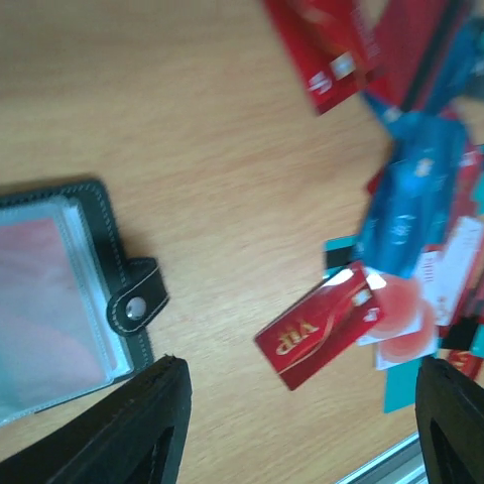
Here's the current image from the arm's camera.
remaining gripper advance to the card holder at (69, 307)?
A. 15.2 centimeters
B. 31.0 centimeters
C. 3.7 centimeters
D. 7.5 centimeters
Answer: D. 7.5 centimeters
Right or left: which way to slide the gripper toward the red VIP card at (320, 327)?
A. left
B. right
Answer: B. right
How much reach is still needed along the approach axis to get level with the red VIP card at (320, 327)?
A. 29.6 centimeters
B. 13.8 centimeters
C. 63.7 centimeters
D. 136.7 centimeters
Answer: B. 13.8 centimeters
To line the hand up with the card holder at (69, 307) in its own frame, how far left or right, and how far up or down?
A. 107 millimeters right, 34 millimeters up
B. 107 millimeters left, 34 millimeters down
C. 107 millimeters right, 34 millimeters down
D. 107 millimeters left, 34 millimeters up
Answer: B. 107 millimeters left, 34 millimeters down
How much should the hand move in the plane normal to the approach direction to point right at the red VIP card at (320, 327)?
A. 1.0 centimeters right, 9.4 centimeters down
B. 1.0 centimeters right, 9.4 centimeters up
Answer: A. 1.0 centimeters right, 9.4 centimeters down
